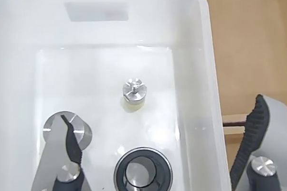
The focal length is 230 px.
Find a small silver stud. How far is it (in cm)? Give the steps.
Pixel: (134, 92)
Endpoints: (123, 92), (146, 92)
Apparent span = 146 − 123 = 23 px
Physical span ≈ 2.4 cm
Depth = focal length × physical span / apparent span = 230 × 2.4 / 23 = 24.0 cm
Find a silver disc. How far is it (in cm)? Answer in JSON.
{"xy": [86, 135], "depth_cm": 23.7}
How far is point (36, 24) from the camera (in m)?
0.236
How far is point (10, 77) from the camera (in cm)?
26.0
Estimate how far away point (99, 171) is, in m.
0.262
